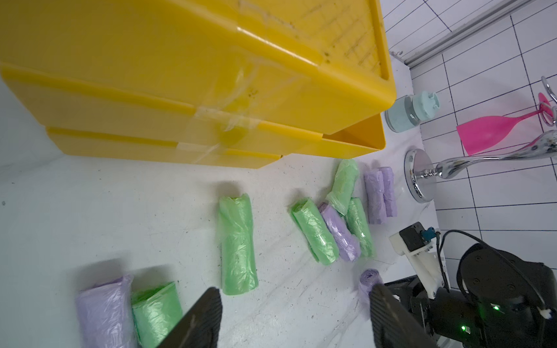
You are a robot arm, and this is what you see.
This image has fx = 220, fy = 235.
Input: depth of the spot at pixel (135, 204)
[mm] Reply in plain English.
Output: In this image, the depth of the spot at pixel (135, 204) is roughly 244 millimetres.
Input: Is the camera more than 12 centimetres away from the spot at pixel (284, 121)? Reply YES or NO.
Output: YES
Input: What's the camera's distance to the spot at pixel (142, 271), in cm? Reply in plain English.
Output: Along the camera's viewing axis, the spot at pixel (142, 271) is 23.9 centimetres out.
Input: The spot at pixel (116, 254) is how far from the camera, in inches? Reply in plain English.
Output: The z-distance from the camera to the spot at pixel (116, 254) is 9.0 inches.
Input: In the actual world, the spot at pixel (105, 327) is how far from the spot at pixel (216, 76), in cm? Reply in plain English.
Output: Between the spot at pixel (105, 327) and the spot at pixel (216, 76), the distance is 22.1 centimetres.
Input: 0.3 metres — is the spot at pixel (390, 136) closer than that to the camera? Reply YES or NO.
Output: NO
